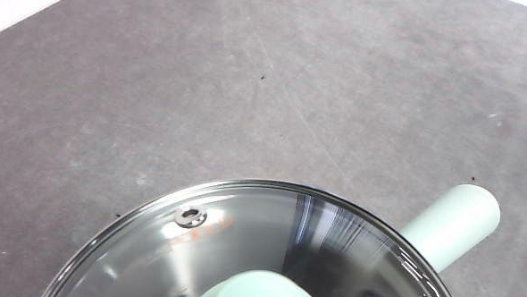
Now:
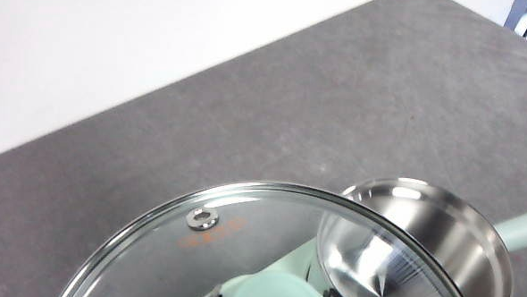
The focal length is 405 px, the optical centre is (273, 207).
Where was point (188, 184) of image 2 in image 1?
out of view
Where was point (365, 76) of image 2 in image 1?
[190, 32]
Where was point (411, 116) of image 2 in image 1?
[261, 75]
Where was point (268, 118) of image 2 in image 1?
[44, 121]
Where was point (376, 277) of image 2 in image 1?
moved
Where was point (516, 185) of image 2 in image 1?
[414, 139]
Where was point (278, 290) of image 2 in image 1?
moved
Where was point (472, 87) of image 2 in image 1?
[332, 22]
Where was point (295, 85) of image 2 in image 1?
[85, 62]
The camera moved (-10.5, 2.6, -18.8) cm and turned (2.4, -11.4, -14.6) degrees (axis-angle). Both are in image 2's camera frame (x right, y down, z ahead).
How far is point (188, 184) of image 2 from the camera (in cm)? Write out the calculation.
In image 1: out of view, so can't triangulate
Estimated depth ~ 53.2 cm
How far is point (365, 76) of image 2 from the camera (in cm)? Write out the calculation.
In image 1: (190, 32)
Lens distortion: small
Without the rotation = (190, 32) rotated by (-2.4, 11.4, 14.6) degrees = (315, 49)
Disparity in x = 315 - 365 = -50 px
Pixels from centre = 315 - 273 = 42 px
Depth = (focal length * move right - pixels from centre * move ahead) / disparity = (405 * (-10.5) - 42 * (-18.8)) / (-50) = (-4252.5 - (-789.6)) / (-50) = -3462.9 / (-50) = 69.3 cm
